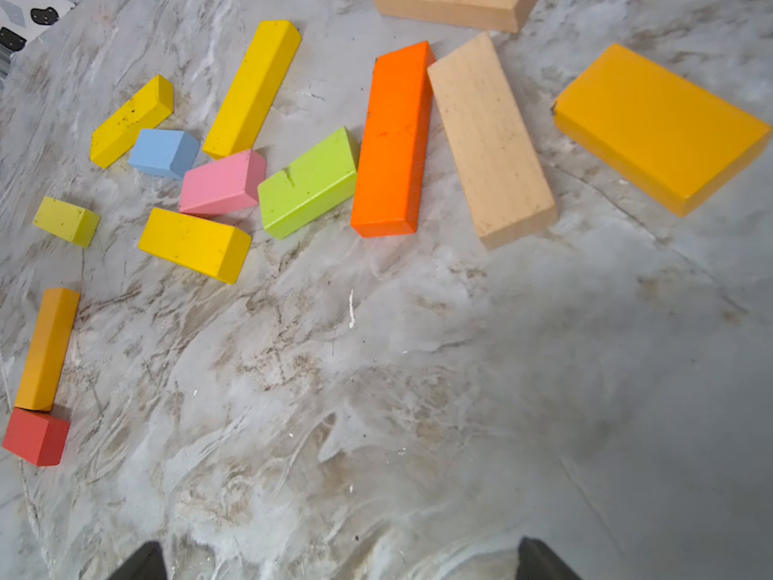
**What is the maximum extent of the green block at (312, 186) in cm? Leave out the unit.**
6.0

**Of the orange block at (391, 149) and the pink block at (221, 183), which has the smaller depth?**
orange block

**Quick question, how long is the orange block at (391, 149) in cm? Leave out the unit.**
9.1

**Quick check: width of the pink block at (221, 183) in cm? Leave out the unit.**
3.2

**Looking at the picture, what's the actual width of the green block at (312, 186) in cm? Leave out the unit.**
3.3

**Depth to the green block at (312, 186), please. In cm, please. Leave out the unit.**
21.9

